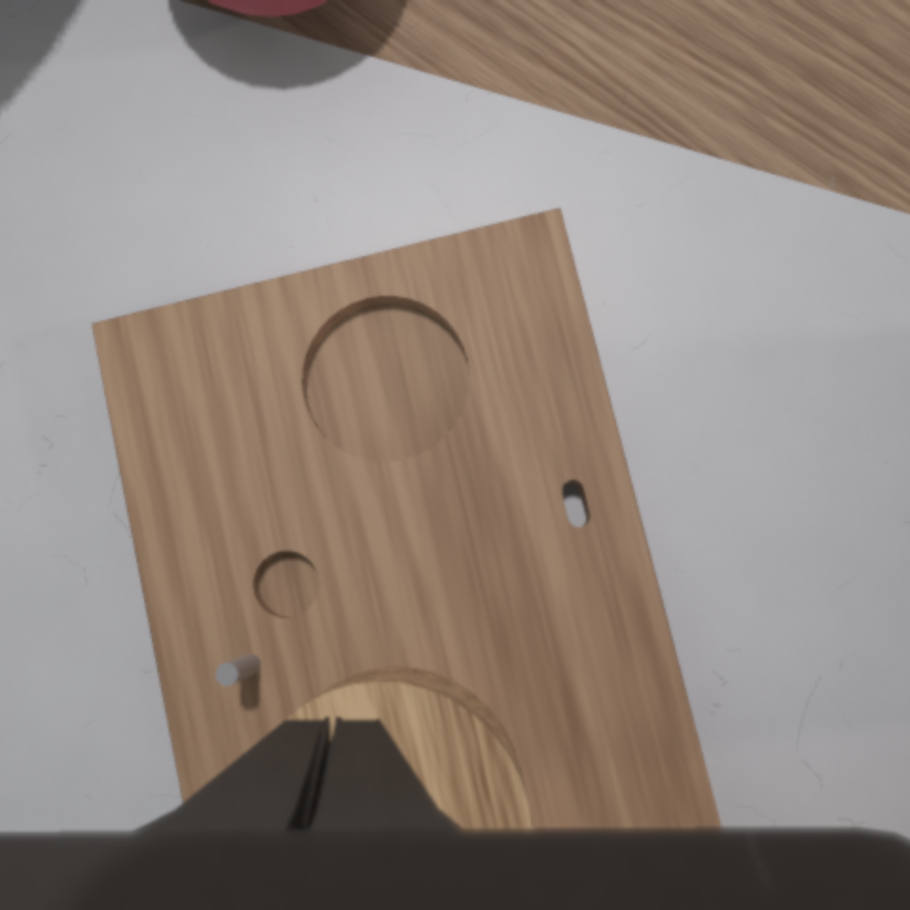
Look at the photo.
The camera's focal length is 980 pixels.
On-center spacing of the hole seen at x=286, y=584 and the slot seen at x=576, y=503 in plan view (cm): 6.3
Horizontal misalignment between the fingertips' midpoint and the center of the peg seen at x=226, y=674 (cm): 2.6
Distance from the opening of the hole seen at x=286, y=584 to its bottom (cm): 0.6
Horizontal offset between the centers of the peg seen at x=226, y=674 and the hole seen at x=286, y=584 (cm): 1.8
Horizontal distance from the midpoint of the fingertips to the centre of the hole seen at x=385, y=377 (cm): 6.7
